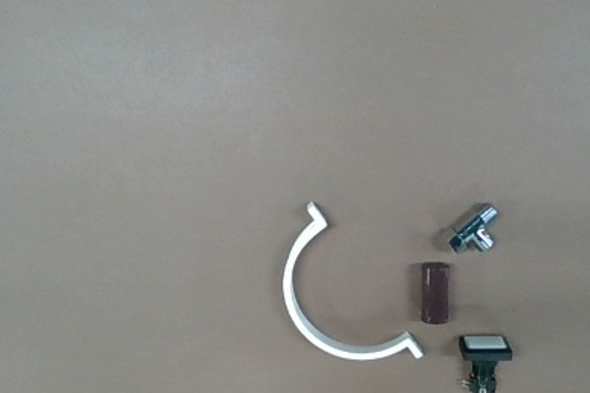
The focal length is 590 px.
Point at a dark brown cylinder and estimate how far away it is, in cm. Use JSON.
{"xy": [433, 271], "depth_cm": 60.7}
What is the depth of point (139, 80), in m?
0.614
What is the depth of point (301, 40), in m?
0.598
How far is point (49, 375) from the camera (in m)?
0.678
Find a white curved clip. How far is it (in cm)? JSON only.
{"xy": [335, 347], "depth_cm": 63.5}
